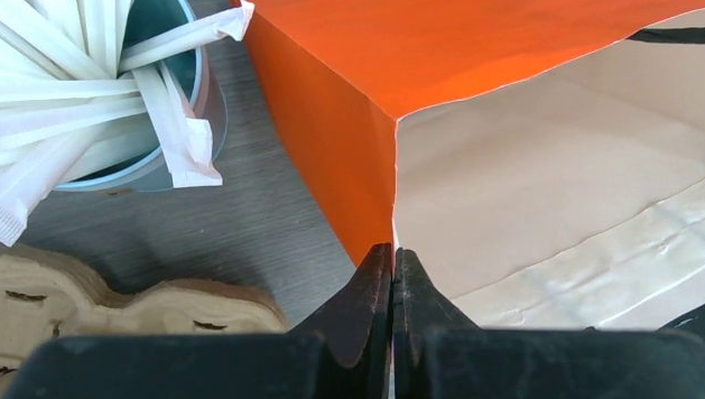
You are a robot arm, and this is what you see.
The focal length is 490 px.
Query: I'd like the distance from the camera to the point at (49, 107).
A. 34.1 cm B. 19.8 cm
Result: B
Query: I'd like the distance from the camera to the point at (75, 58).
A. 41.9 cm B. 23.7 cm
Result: B
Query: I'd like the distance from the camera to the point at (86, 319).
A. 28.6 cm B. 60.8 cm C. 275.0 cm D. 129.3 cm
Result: A
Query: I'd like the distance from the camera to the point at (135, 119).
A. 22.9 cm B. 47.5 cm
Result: A
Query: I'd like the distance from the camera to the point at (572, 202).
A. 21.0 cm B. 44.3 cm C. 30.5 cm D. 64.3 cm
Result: C
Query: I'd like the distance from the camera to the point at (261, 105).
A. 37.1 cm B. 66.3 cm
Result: A
